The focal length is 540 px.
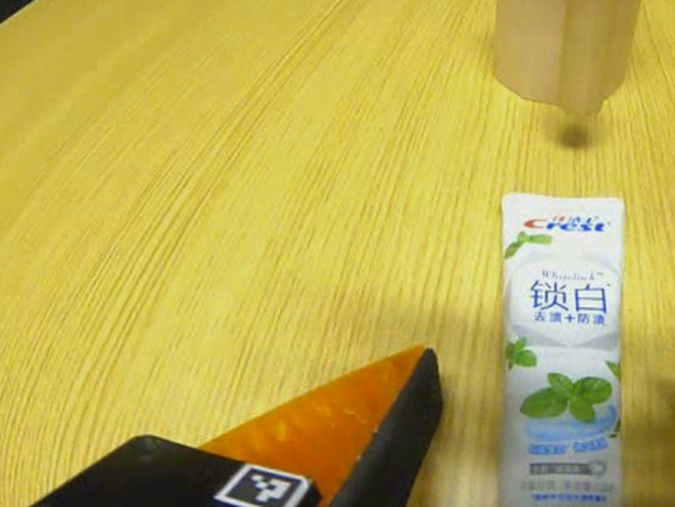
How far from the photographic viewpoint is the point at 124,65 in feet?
1.085

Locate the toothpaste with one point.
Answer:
(561, 382)

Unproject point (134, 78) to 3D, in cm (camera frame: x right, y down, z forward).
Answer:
(-14.3, -11.3, 31.4)

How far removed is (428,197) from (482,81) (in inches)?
3.56

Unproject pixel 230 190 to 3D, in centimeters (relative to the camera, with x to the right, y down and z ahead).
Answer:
(-4.8, -2.8, 23.0)

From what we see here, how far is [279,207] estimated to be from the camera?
0.715 feet

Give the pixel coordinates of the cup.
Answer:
[573,5]

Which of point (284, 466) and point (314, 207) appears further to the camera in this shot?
point (314, 207)

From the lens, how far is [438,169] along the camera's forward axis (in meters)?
0.213

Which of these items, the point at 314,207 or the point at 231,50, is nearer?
the point at 314,207

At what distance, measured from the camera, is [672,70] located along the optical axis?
0.735 feet

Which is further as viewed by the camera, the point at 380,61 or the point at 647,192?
the point at 380,61

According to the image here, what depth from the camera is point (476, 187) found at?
0.202m

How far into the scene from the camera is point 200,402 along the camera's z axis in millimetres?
172

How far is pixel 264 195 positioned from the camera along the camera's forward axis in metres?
0.224

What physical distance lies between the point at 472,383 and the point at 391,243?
6.6cm

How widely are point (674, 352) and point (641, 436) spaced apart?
3.5 centimetres

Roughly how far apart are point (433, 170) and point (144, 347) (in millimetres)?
143

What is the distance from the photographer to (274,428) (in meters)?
0.120

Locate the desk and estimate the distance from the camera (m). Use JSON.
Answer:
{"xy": [177, 205], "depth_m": 0.232}
